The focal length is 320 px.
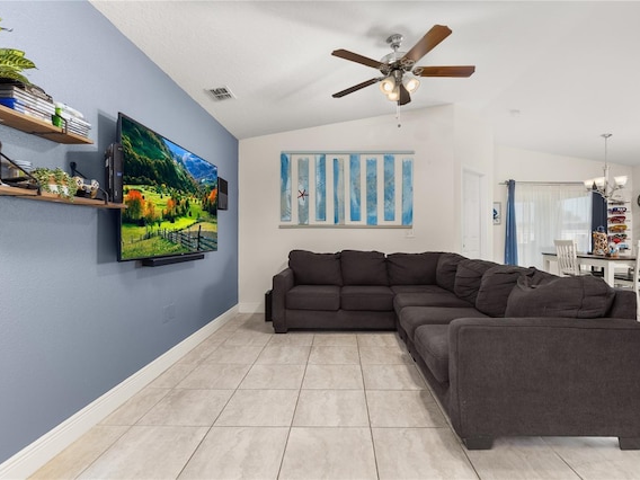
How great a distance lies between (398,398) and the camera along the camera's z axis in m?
2.19

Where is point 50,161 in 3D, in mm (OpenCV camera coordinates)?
(-1415, -412, 1731)

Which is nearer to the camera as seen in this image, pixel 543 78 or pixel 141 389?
pixel 141 389

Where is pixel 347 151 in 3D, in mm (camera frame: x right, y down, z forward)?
(422, -1318, 4684)

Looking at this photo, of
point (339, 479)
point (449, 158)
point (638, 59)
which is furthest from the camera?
point (449, 158)

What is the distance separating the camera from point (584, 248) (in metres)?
6.17

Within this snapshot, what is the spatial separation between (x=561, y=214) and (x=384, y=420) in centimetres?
631

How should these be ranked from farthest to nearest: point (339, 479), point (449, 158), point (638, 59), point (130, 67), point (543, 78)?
point (449, 158)
point (543, 78)
point (638, 59)
point (130, 67)
point (339, 479)

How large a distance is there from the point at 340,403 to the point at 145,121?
102 inches

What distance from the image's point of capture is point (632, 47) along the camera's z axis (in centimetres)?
283

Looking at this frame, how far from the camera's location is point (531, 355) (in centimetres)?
157

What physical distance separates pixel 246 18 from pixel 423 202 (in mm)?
3305

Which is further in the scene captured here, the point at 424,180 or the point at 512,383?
the point at 424,180

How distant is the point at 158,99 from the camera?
8.95 feet

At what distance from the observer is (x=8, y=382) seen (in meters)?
1.50

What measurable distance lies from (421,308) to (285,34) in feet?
8.44

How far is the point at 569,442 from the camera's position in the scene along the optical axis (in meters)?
1.66

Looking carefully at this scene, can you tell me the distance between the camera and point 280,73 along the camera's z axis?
121 inches

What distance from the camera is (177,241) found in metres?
2.82

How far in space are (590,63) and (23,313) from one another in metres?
5.02

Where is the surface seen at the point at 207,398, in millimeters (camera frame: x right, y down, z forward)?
(-786, 1119, 2269)

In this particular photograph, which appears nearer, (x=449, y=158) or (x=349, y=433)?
(x=349, y=433)

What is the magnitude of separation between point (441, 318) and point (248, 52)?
8.89ft
